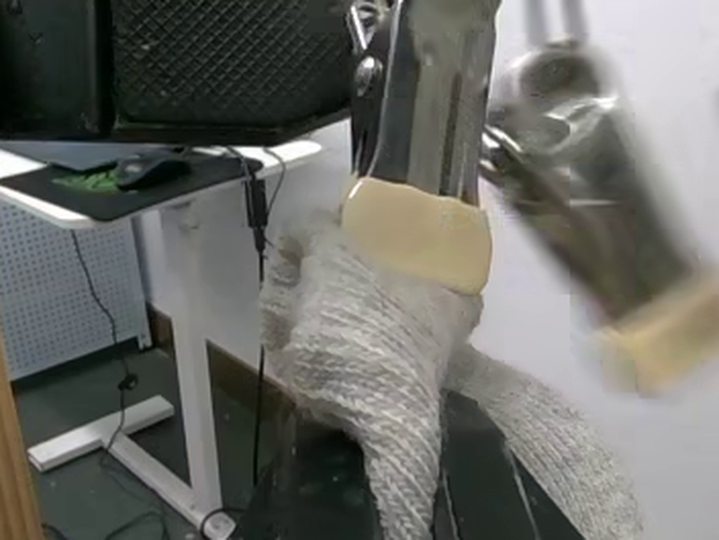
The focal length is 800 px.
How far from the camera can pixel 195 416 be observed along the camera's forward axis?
4.072ft

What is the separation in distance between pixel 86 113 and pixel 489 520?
82 millimetres

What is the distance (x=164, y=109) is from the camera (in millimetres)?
113

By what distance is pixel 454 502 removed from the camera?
2.65 inches

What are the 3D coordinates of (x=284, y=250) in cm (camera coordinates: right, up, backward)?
(-0.9, 0.2, -9.7)

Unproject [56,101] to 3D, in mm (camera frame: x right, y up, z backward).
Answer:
(-44, 24, -114)

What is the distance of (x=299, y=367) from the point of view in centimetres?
7.8

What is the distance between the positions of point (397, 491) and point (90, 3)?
0.083 meters

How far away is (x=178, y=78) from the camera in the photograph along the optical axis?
113 mm

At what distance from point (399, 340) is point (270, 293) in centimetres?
2.0

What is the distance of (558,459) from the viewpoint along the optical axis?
97 millimetres

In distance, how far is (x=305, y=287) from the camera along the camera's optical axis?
0.087 metres

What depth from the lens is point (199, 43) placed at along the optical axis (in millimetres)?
113

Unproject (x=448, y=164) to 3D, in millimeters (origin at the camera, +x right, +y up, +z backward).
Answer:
(10, 12, -92)

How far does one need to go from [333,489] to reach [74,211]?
930mm

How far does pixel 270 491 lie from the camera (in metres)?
0.070

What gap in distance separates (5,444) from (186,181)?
0.666 meters
